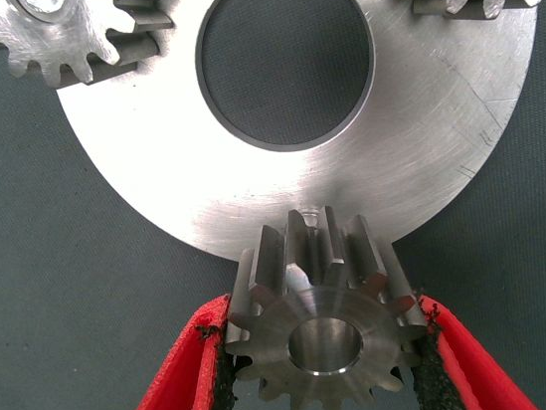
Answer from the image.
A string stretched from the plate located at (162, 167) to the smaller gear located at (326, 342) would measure 74mm.
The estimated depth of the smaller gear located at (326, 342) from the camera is 82mm.
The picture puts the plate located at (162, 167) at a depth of 122mm.
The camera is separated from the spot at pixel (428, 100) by 107mm.
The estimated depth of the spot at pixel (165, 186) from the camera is 124mm.
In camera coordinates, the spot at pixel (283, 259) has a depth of 85mm.
